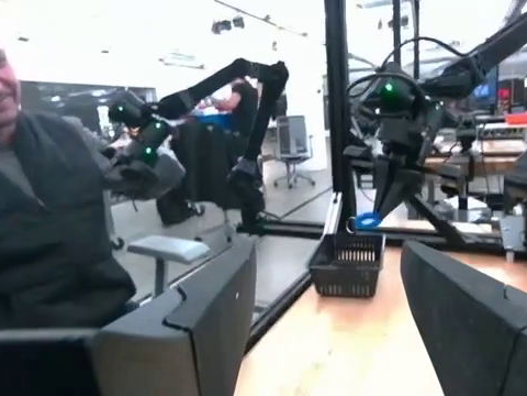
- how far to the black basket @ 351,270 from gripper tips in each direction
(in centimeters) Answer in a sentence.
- I'd say 6 cm to the right, 22 cm down and 34 cm forward.
